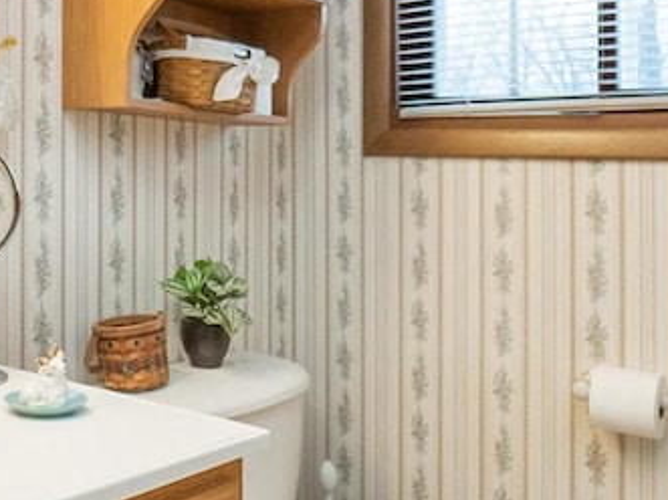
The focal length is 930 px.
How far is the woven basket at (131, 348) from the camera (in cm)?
164.9
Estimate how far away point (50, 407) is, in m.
1.133
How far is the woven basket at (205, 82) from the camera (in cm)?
175.9
